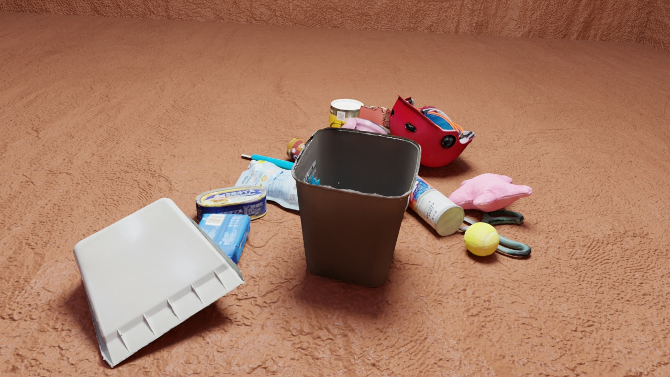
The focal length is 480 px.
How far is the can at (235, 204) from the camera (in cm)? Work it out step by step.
Endpoints: (195, 203), (266, 202)
True span ≈ 14.8 cm
Span in pixels = sqrt((266 - 195)^2 + (203 - 202)^2) = 71 px
Distance from the camera = focal length * true span / span in pixels = 480 * 14.8 / 71 = 100.1 cm
